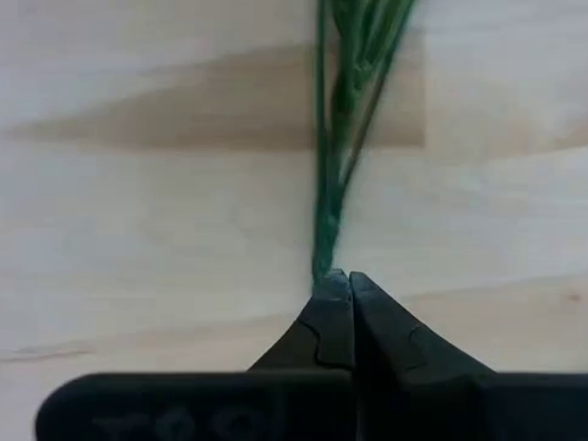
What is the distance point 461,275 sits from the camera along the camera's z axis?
0.424 feet

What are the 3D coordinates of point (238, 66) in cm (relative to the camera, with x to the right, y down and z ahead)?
(-1.4, -4.0, 10.4)

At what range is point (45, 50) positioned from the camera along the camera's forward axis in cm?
10.4

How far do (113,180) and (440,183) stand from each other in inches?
3.78

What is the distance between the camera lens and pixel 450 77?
104mm

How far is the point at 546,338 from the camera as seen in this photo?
14.0cm

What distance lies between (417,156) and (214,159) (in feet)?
0.191

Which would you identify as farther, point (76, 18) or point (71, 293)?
point (71, 293)

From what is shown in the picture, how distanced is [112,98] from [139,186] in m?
0.025

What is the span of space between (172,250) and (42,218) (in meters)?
0.039

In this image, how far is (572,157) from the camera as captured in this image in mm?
112

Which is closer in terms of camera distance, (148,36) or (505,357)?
(148,36)

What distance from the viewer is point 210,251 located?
127 millimetres

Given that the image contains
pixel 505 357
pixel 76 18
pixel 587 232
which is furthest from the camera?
pixel 505 357

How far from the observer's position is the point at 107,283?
13.2cm

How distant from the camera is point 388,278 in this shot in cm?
13.0

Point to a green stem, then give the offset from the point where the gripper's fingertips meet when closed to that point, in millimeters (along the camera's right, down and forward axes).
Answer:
(325, 221), offset (-6, -20, 12)

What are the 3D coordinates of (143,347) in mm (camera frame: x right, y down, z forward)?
(-53, 45, 143)
